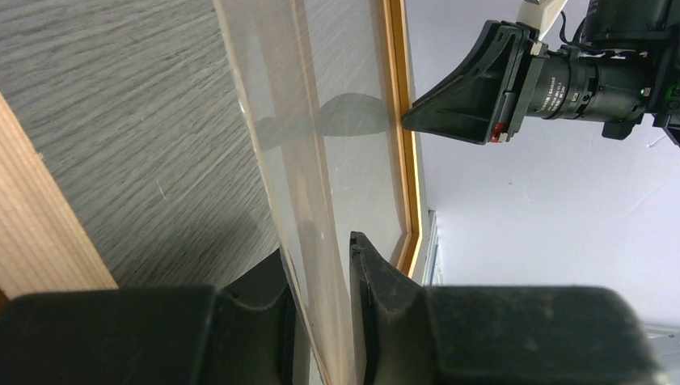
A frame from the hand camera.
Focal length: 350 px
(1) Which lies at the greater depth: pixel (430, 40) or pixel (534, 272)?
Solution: Depth comparison of pixel (430, 40) and pixel (534, 272): the farther is pixel (534, 272).
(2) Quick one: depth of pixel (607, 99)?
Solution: The distance from the camera to pixel (607, 99) is 30.1 cm.
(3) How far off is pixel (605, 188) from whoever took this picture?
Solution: Pixel (605, 188) lies at roughly 53.7 cm from the camera.
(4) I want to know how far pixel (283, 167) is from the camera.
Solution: Pixel (283, 167) has a depth from the camera of 16.5 cm.
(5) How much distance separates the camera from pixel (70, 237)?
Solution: The distance between the camera and pixel (70, 237) comes out to 7.7 cm.
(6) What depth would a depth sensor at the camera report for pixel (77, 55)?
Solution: Pixel (77, 55) has a depth from the camera of 8.2 cm.
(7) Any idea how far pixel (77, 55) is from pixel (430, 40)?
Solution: Measured point to point, pixel (77, 55) and pixel (430, 40) are 50.4 cm apart.
